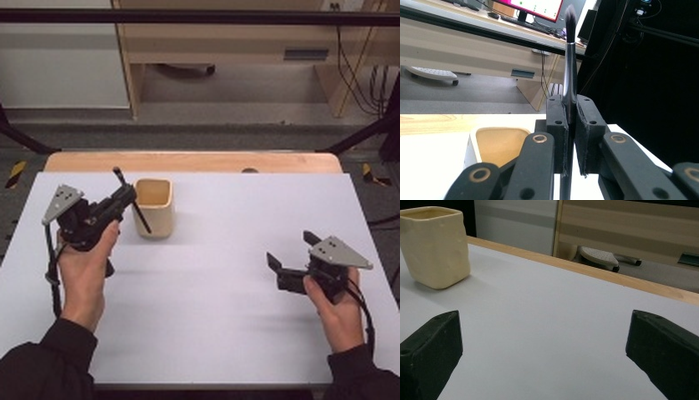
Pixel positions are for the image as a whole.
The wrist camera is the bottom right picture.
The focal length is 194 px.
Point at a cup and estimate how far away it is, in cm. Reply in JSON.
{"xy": [432, 245], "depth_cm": 26.7}
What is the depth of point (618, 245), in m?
1.289
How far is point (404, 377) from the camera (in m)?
0.061
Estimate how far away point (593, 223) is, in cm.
129.3
